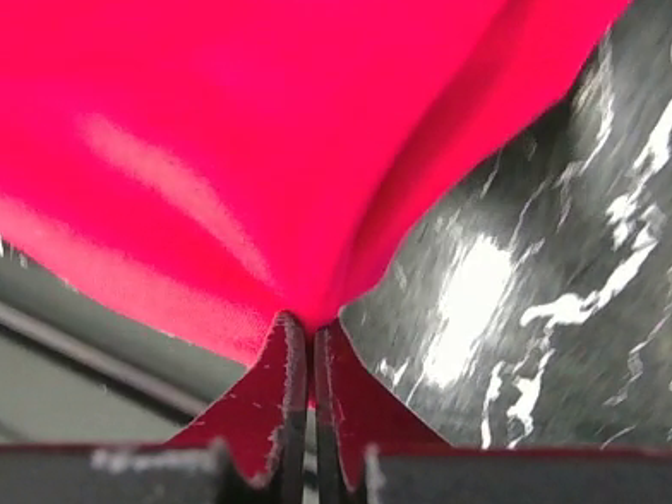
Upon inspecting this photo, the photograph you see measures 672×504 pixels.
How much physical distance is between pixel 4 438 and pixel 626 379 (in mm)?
292

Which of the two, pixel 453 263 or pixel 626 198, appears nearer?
pixel 626 198

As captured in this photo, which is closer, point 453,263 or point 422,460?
point 422,460

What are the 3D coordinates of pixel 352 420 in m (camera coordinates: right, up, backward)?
(0.002, -0.022, -0.088)

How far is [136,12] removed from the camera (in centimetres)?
19.7

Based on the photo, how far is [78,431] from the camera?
0.322m

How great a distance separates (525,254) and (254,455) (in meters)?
0.185

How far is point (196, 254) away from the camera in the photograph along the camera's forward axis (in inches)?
6.27

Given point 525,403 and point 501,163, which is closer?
point 501,163

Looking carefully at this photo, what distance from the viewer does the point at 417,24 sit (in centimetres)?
19.7

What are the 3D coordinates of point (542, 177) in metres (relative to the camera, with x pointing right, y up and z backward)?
(0.071, 0.026, -0.233)

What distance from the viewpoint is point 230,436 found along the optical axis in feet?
0.272

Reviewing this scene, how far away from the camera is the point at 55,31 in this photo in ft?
0.625

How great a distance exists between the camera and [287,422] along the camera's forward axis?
88 mm

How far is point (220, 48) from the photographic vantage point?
7.67 inches

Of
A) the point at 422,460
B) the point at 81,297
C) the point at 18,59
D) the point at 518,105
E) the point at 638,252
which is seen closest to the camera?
the point at 422,460

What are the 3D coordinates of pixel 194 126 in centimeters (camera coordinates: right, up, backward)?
(-3.8, 3.4, -17.8)

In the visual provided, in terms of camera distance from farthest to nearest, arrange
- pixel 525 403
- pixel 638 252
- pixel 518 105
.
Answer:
pixel 525 403 > pixel 638 252 > pixel 518 105

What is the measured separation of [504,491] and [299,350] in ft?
0.288

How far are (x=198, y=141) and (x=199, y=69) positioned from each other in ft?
0.096

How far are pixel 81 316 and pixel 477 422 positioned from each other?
7.11 inches

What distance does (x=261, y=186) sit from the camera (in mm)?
163

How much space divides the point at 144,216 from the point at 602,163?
0.151m
